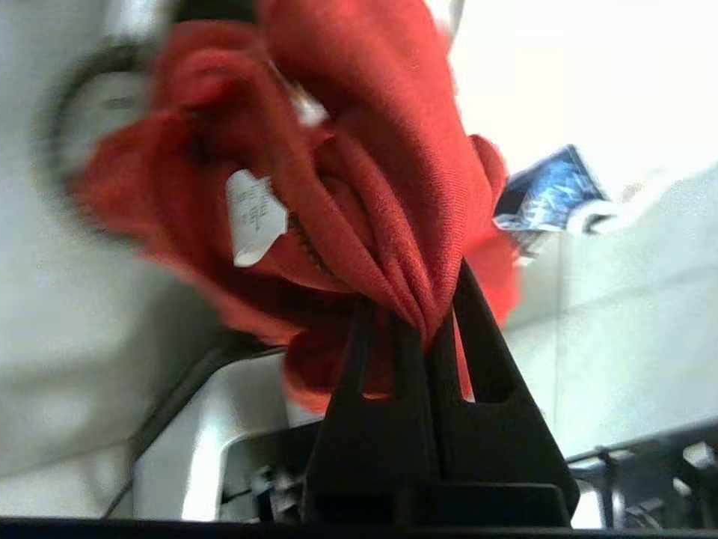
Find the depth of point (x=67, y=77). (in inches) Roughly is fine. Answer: 23
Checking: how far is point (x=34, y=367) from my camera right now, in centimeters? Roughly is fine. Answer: 68
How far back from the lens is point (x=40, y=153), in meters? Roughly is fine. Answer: 0.60
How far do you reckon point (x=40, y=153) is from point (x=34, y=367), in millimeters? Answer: 293
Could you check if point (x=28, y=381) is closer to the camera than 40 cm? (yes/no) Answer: No.
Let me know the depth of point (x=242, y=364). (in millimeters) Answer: 492
